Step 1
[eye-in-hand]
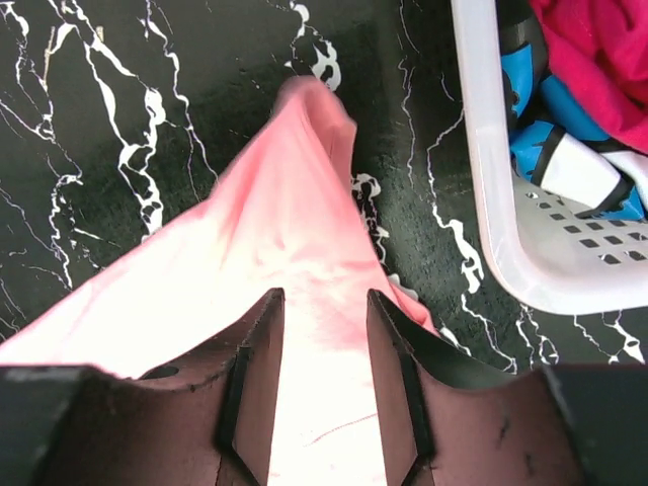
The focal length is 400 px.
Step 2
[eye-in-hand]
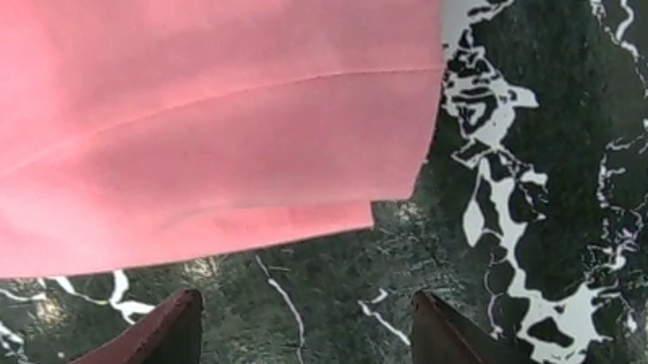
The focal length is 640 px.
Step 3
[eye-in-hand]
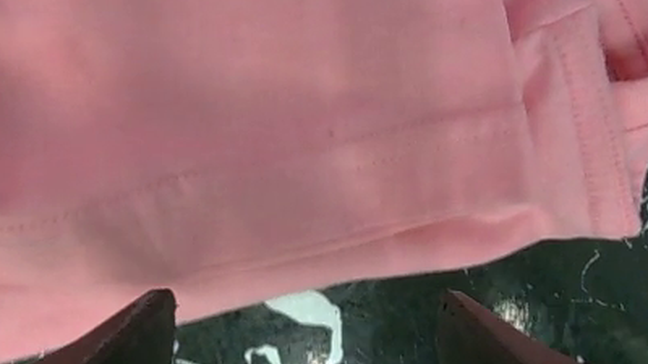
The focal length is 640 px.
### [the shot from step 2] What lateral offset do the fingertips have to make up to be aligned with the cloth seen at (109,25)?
It comes to 2.1 inches left.

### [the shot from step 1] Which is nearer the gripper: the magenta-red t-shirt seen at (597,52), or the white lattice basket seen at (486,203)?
The nearer one: the white lattice basket.

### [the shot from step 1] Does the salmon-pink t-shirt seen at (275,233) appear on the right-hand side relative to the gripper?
No

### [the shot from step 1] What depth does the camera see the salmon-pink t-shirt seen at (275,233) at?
9.5 inches or so.

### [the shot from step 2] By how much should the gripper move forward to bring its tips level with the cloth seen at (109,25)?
About 2.8 inches, forward only.

